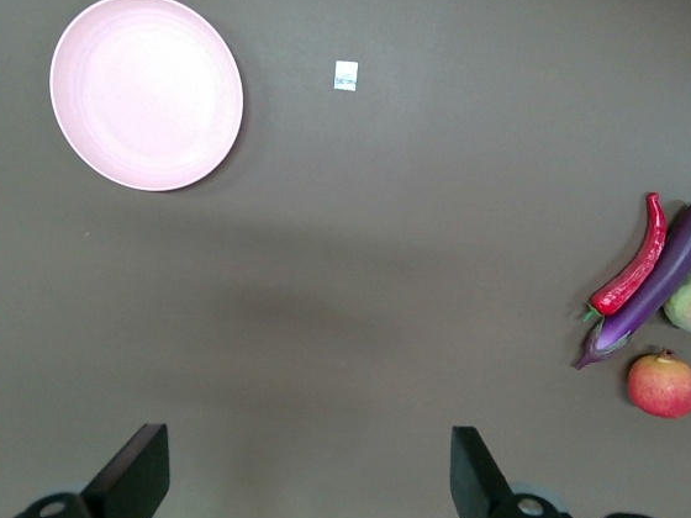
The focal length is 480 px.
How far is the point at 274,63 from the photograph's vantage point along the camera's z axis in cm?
52.1

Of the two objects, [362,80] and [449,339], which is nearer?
[362,80]

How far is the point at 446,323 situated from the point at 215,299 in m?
0.290

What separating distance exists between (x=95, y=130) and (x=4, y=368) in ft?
1.071

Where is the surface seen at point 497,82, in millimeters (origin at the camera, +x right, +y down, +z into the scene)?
(172, -200, 538)

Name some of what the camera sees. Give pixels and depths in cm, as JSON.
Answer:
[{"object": "pink plate", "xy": [147, 90], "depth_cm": 51.8}, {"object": "red chili", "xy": [632, 273], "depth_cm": 58.0}, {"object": "small white tag", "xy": [346, 75], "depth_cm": 52.8}, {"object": "purple eggplant", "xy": [653, 287], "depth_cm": 57.1}, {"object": "red fruit", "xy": [663, 385], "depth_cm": 58.5}]

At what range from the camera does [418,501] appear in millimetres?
675

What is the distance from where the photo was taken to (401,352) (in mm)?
615

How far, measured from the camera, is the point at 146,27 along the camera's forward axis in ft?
1.643

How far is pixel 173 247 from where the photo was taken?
566 millimetres

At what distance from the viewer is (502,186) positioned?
1.865ft

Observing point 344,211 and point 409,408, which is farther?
point 409,408

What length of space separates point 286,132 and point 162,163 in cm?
14.5

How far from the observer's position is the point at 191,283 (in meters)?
0.578

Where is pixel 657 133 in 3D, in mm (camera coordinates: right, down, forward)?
(369, -148, 562)

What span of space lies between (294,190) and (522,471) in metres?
0.501

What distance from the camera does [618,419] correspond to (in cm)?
65.8

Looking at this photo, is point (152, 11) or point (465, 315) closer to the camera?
point (152, 11)
